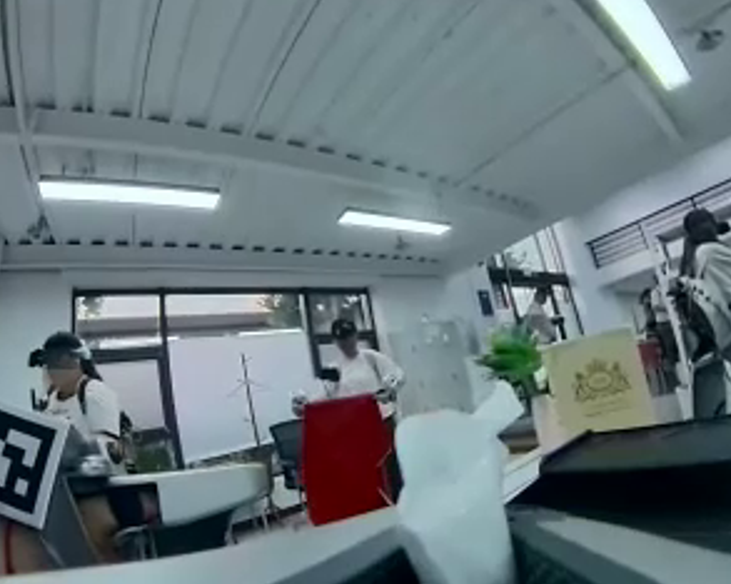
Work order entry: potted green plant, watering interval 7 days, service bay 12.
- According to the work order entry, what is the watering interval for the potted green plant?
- The watering interval is 7 days.
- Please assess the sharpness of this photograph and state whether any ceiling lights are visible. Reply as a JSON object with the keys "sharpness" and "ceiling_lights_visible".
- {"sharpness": "soft and somewhat blurry", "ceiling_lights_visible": true}
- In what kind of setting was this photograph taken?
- An indoor workspace resembling an office or workshop.
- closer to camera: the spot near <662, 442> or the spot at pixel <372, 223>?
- The spot near <662, 442>.
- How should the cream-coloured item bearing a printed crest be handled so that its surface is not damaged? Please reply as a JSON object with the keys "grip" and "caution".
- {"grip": "hold gently by opposite sides with even pressure", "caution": "avoid crushing it or scuffing the printed crest"}
